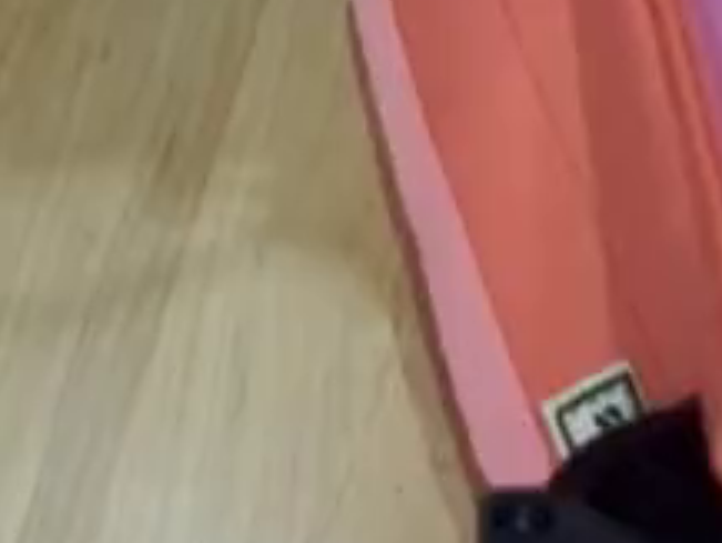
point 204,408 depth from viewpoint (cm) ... 27
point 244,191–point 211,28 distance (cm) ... 5
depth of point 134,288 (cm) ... 28
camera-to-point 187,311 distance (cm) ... 28
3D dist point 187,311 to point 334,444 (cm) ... 5
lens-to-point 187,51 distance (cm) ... 31
